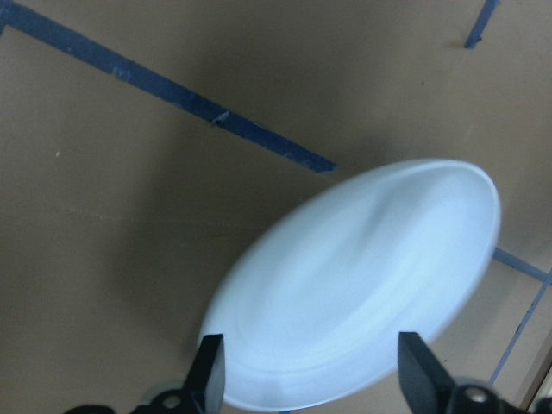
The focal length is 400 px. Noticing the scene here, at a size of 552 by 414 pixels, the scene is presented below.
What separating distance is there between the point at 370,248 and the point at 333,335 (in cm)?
6.9

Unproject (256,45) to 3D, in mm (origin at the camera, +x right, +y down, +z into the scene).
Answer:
(-14, -82, 206)

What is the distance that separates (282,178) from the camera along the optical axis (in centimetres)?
24.0

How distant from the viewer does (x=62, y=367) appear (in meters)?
0.221

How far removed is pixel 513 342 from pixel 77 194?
46.3 cm

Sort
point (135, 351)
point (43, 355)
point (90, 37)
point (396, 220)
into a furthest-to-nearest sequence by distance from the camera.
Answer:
point (396, 220), point (135, 351), point (43, 355), point (90, 37)

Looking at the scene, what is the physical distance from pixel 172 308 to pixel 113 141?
104 mm

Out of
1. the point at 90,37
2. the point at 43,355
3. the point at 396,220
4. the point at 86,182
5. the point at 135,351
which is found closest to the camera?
the point at 90,37

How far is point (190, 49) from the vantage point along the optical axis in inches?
7.60

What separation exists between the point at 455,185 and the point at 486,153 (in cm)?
5.8

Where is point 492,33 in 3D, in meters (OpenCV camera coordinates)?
(0.141, -0.116, 0.270)

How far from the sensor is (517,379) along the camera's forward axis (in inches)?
18.84

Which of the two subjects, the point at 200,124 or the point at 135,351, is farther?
the point at 135,351

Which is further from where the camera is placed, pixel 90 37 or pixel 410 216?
pixel 410 216

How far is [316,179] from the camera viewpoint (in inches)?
9.88

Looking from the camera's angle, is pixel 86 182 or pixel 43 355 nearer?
pixel 86 182

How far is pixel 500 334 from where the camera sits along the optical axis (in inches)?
16.77

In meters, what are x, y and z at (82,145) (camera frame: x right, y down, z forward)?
(-0.093, -0.028, 0.187)

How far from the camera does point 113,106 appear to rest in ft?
0.615

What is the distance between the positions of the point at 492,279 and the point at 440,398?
305 mm

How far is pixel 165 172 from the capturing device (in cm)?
20.8

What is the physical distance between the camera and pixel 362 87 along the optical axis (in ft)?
0.795

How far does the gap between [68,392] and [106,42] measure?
7.47 inches
